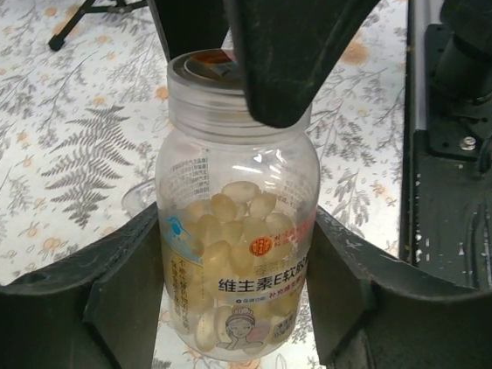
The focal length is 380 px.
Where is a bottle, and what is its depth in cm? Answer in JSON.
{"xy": [238, 165], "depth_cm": 9.4}
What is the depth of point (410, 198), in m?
0.364
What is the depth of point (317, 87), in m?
0.080
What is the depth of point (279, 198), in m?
0.098
